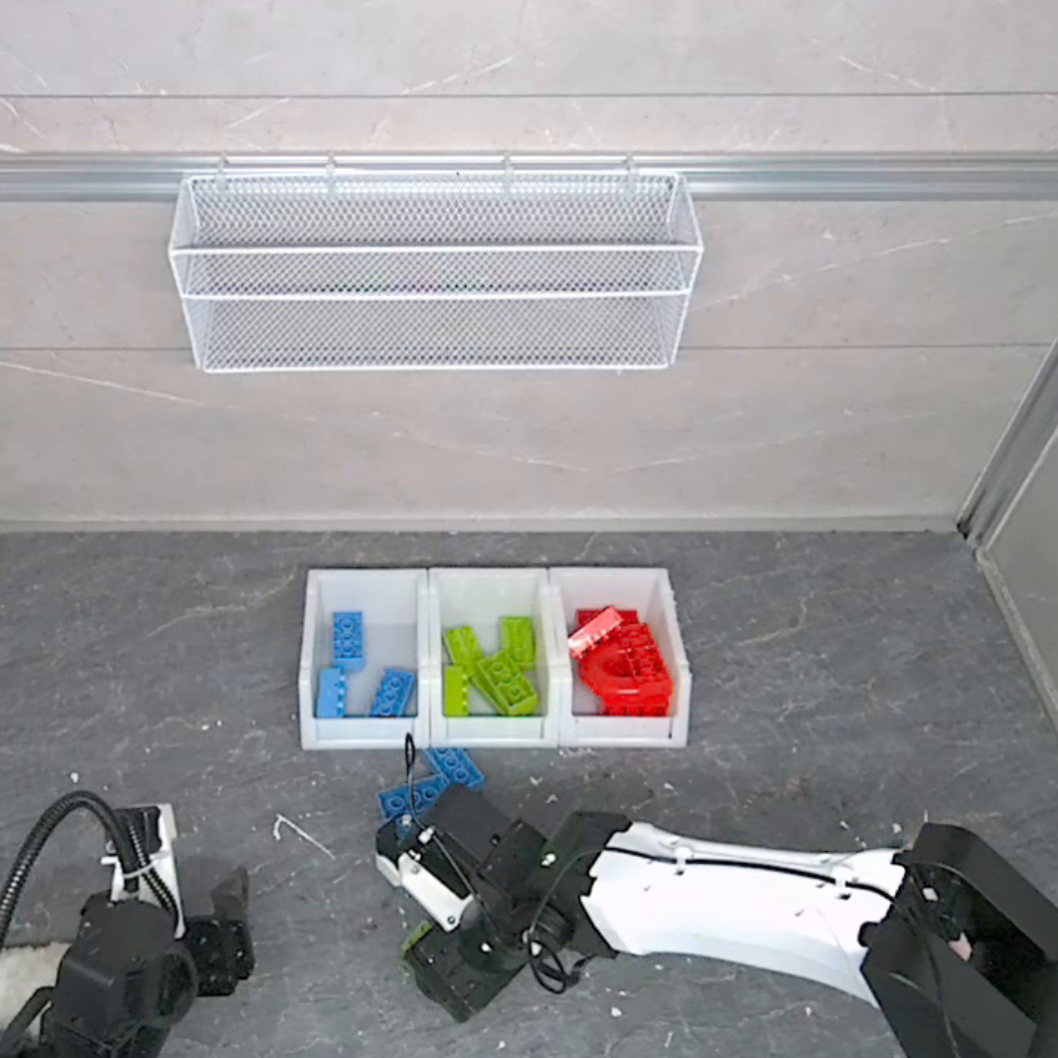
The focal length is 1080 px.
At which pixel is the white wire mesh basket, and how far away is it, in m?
(551, 284), 0.900 m
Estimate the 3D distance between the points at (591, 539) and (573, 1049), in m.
0.572
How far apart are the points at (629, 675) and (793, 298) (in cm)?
39.9
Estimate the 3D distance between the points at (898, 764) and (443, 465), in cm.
56.3
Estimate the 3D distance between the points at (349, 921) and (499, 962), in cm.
20.5
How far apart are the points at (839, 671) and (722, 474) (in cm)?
25.5
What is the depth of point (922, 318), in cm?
106.7
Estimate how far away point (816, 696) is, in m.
1.093
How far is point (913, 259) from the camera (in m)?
1.017
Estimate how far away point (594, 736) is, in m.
1.026
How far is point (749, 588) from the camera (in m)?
1.179
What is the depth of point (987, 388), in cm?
113.1
